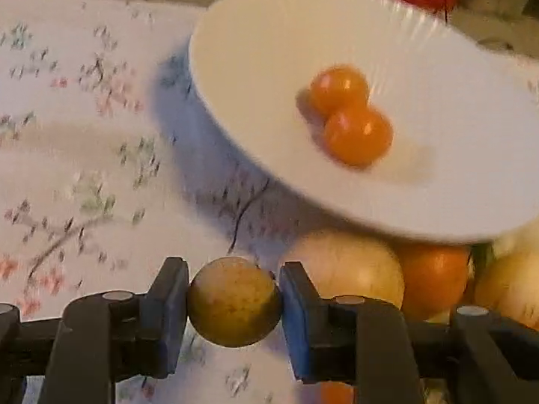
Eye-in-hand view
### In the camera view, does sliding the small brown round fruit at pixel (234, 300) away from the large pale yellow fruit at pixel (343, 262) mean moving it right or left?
left

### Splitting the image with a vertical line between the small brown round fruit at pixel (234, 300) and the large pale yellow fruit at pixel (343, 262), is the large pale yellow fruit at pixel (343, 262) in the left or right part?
right

